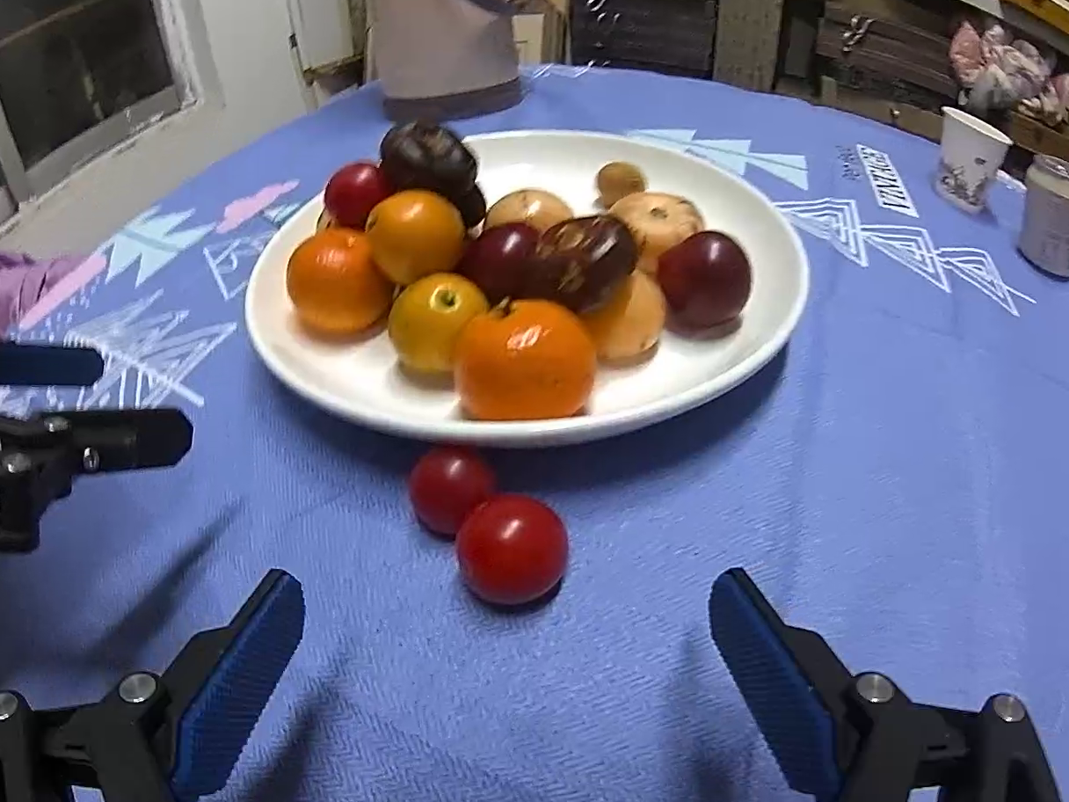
- If the red fruit at column 511, row 548 and the dark fruit at column 706, row 273 got mixed up and traded places, where would the dark fruit at column 706, row 273 sit relative to the red fruit at column 511, row 548 afterward, right or left?
= left
- If the arm reached for the image centre instead of the white plate at column 354, row 381, which way would it need to shift to reach the white plate at column 354, row 381, right or left?
= left
- Which vertical edge of the frame is not the closest one to the white plate at column 354, row 381, left or right?
= right
- With a horizontal ruler's zero at the left edge of the photo, which has the larger reading, the dark fruit at column 706, row 273 or the red fruit at column 511, row 548?
= the dark fruit
